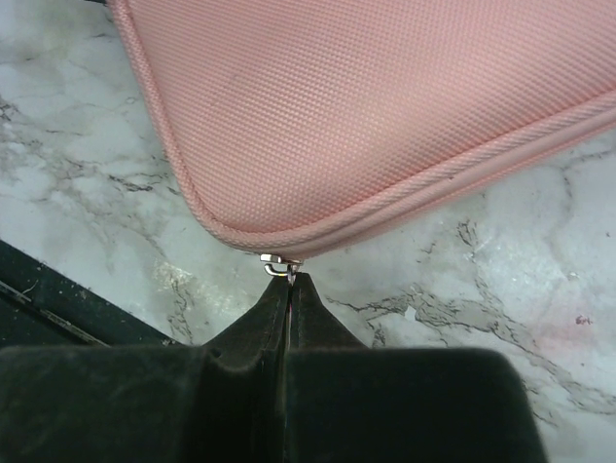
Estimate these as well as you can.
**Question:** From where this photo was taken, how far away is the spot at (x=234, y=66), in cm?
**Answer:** 12.0 centimeters

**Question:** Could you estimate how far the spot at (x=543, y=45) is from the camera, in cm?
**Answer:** 10.5 centimeters

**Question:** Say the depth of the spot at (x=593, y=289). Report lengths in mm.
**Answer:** 185 millimeters

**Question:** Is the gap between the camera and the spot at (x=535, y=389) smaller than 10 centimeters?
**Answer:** no

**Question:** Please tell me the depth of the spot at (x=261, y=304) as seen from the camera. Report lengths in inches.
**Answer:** 4.4 inches

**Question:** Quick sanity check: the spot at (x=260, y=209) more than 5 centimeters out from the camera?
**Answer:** yes

